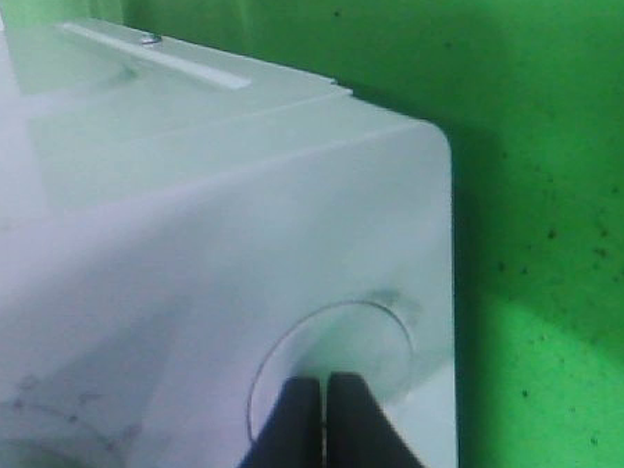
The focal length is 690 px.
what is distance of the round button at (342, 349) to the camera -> 120 millimetres
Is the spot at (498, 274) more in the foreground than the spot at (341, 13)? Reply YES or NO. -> YES
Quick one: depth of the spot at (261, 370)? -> 113 millimetres
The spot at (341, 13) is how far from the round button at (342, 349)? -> 91 millimetres
